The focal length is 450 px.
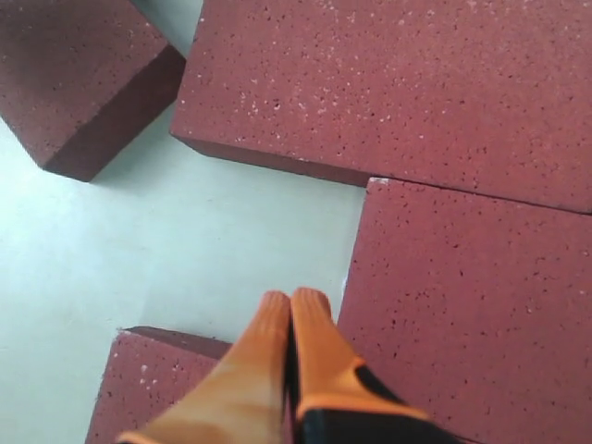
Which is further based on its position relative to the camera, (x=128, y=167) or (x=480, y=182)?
(x=128, y=167)

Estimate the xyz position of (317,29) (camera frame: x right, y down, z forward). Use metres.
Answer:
(0.014, -0.103, 0.273)

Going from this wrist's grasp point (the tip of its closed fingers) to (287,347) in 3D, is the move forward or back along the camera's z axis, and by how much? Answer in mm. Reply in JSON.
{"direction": "back", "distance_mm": 27}

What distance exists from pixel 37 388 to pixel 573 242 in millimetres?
353

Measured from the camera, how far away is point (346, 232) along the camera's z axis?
0.300m

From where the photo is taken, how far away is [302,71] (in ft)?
0.888

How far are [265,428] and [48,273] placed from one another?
332 mm

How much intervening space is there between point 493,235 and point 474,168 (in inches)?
1.42

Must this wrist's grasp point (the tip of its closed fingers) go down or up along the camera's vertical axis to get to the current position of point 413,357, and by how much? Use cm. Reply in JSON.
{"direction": "down", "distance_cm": 4.7}

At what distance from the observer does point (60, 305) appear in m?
0.334

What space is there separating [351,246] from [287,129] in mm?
89

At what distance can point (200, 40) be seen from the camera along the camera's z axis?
288 millimetres

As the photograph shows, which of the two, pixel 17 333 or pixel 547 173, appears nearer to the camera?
pixel 547 173

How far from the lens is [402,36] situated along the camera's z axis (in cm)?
26.2

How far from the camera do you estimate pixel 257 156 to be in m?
0.284

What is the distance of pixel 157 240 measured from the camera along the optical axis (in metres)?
0.327

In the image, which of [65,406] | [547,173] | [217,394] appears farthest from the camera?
[65,406]

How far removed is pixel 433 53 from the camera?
25.7 centimetres

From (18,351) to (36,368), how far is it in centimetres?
2.0

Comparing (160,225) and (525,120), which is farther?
(160,225)

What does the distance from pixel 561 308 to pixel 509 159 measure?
77 mm

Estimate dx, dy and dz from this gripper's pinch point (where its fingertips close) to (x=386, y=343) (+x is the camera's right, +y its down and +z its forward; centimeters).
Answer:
(4.8, 4.1, 11.7)

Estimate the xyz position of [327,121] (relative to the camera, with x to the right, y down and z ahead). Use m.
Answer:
(0.019, -0.046, 0.262)

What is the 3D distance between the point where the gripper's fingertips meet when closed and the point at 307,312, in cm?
2.1

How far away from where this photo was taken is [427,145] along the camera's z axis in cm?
24.9

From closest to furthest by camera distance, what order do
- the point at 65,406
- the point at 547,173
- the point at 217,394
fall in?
the point at 217,394 → the point at 547,173 → the point at 65,406

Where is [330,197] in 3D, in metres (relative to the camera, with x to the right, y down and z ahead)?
(0.025, -0.003, 0.306)
